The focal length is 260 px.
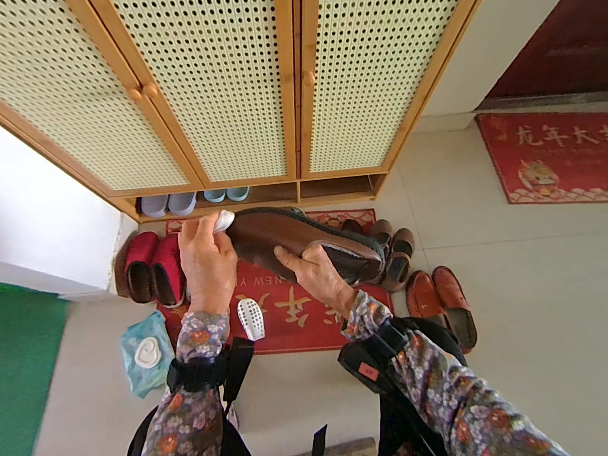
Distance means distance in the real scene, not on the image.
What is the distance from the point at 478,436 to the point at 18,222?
895 mm

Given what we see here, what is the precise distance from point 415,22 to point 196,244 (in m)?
0.509

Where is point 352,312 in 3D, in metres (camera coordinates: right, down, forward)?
(0.064, 0.109, 0.336)

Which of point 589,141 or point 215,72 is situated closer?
point 215,72

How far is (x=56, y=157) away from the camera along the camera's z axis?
2.030ft

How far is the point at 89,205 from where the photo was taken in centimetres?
73.8

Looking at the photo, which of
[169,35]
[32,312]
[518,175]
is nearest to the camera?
[169,35]

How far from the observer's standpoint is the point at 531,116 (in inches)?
45.75

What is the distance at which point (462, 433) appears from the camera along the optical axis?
27.2 centimetres

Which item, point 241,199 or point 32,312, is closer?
point 241,199

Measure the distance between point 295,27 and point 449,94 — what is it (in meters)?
0.961

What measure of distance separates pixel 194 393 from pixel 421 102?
685mm

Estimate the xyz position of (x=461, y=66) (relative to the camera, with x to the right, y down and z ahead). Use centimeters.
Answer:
(61.5, -63.2, 101.2)

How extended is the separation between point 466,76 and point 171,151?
43.94 inches

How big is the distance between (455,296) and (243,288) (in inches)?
27.19

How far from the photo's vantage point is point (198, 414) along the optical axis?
27.7cm

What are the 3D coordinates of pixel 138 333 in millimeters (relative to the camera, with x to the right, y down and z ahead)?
(-486, 309, 756)

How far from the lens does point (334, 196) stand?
3.299ft

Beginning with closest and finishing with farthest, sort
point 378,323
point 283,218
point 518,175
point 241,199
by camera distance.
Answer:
point 378,323, point 283,218, point 241,199, point 518,175

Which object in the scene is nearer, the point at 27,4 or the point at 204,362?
the point at 204,362

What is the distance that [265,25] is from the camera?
41.6cm

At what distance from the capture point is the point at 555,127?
1.174 m

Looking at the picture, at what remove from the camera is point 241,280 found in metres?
0.877
